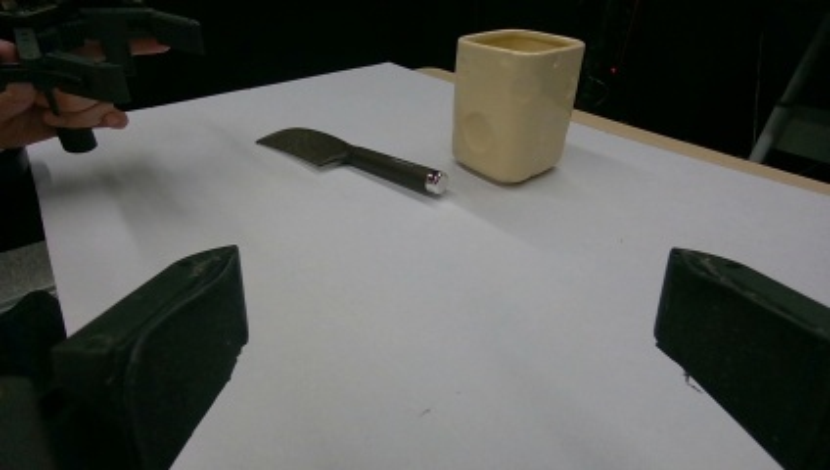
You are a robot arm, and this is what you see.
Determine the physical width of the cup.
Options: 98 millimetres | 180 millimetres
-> 98 millimetres
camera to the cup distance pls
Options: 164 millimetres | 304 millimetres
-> 304 millimetres
